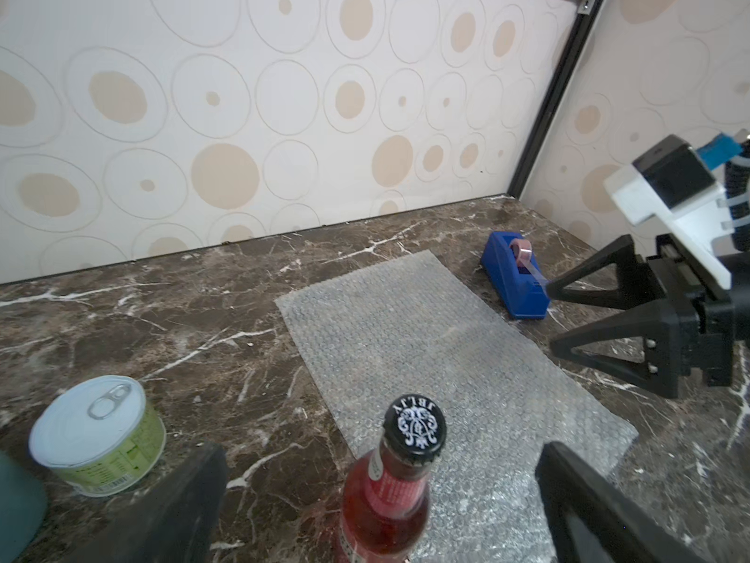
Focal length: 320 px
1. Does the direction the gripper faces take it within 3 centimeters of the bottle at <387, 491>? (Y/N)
N
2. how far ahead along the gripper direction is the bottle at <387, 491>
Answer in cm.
Approximately 3.1 centimeters.
